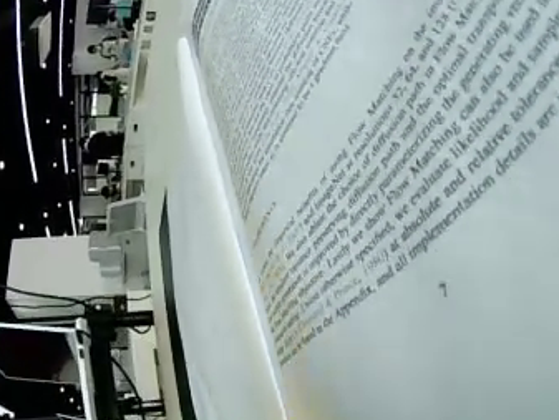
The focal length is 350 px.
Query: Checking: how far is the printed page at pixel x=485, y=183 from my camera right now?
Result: Approx. 4.3 centimeters
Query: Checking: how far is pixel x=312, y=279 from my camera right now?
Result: Approx. 8.6 centimeters
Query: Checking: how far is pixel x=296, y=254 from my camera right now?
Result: Approx. 9.3 centimeters
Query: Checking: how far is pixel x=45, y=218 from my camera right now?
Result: Approx. 480.8 centimeters
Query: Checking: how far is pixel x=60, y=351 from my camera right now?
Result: Approx. 50.6 centimeters
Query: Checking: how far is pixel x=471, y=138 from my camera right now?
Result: Approx. 4.4 centimeters
